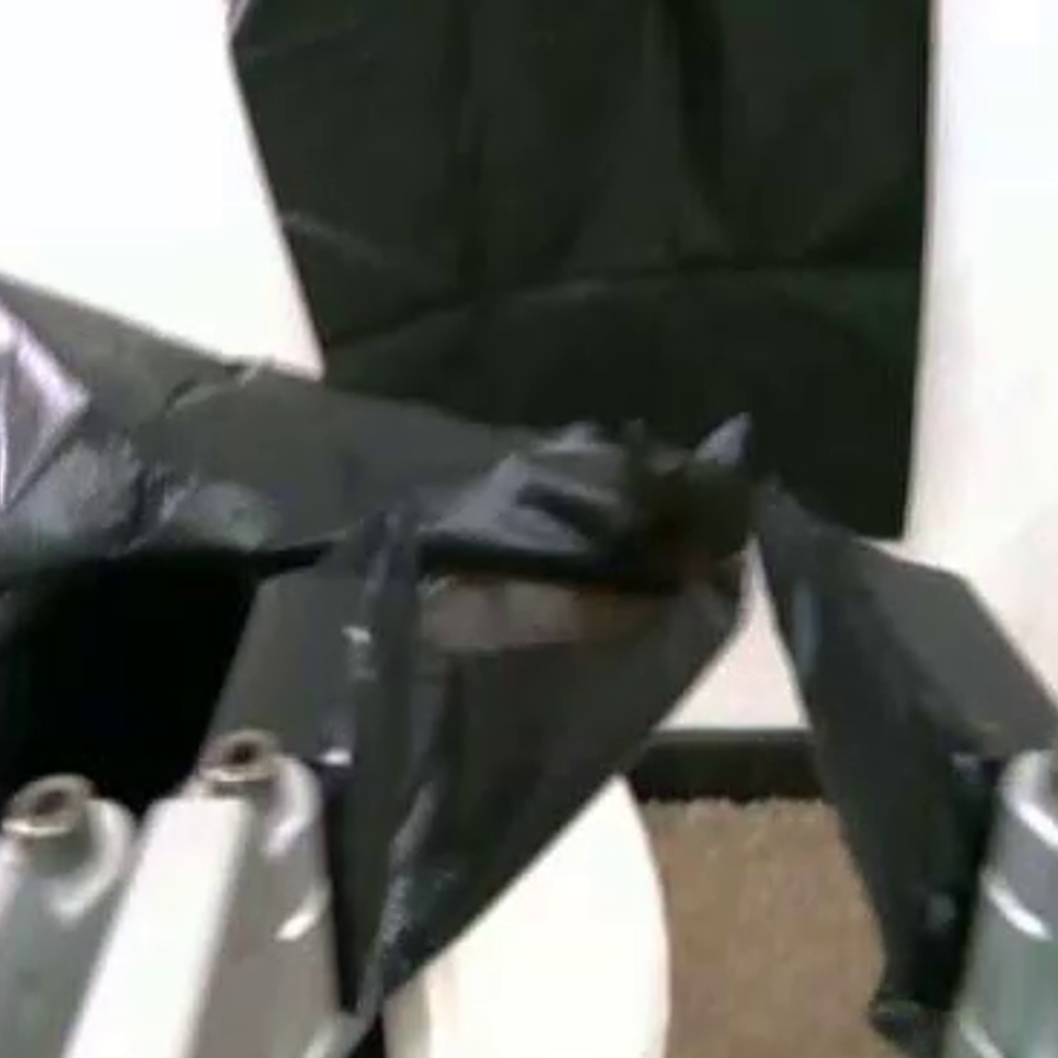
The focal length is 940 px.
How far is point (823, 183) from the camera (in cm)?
40.5
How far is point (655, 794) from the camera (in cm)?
67.5
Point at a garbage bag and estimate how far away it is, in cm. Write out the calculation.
Location: (592, 116)
Edges: (275, 196), (923, 196)
Size in pixels = 923 − 275 = 648 px
Physical size ≈ 29.6 cm
Distance from the camera = focal length × physical size / size in pixels = 940 × 29.6 / 648 = 42.9 cm
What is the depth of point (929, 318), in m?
0.471
